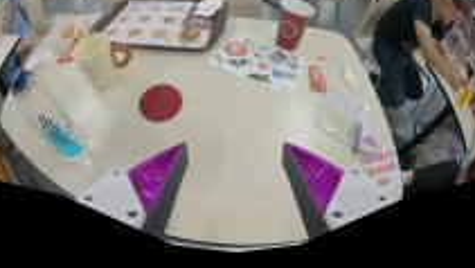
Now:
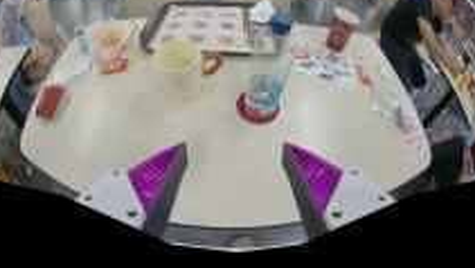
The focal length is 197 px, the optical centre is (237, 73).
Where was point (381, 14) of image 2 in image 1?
[375, 16]
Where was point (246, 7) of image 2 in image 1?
[197, 1]
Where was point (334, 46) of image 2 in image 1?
[283, 43]
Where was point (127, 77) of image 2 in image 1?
[72, 66]
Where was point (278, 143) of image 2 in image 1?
[165, 144]
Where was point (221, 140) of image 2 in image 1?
[115, 130]
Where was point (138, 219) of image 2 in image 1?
on the gripper
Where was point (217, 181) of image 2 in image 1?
[101, 166]
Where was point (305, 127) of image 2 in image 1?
[203, 132]
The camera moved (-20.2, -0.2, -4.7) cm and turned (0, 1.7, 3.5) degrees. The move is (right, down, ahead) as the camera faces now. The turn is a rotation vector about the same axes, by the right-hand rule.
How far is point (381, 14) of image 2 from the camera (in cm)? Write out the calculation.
In image 1: (375, 16)
Lens distortion: too large to triangulate
Depth ≈ 120.2 cm
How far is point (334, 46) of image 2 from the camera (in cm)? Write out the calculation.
In image 1: (283, 43)
Lens distortion: too large to triangulate
Depth ≈ 56.3 cm
